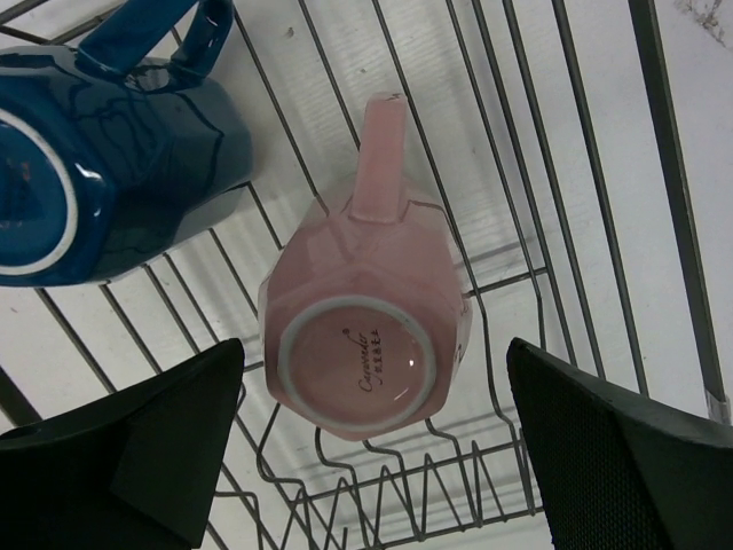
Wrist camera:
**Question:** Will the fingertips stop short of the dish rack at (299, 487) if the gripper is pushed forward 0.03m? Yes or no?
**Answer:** No

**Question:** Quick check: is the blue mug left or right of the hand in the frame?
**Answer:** left

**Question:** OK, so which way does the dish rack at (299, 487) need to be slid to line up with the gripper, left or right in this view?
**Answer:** right

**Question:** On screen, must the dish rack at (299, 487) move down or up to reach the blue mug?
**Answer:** up

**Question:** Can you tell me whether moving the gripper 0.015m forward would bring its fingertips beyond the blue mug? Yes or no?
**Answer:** No

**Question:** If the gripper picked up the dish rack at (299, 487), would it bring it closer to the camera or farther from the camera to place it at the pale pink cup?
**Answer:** closer

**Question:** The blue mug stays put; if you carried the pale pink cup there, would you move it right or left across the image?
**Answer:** left

